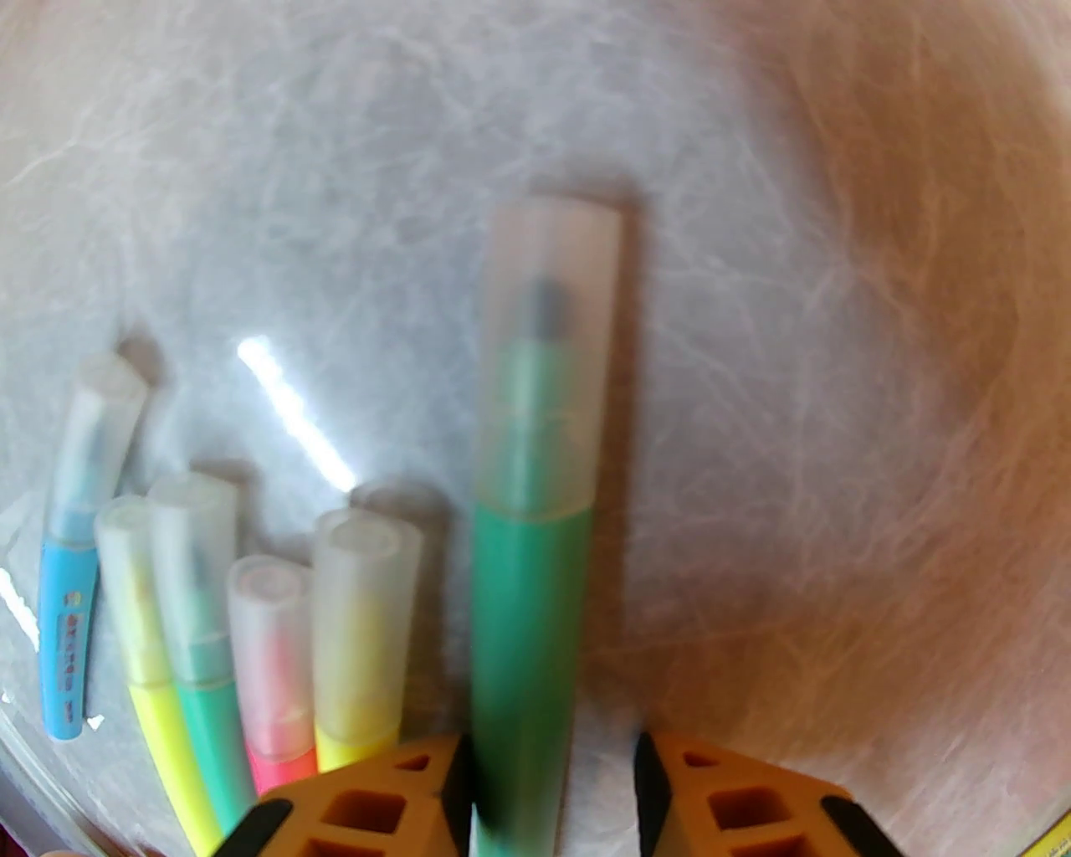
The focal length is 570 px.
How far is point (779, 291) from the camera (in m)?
0.07
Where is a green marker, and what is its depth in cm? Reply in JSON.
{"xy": [552, 269], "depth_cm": 6.1}
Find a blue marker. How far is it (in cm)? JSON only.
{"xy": [110, 391], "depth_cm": 7.1}
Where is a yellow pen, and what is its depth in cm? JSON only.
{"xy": [120, 528], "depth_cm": 7.5}
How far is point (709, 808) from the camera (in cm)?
6.4
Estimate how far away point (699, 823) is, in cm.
6.0
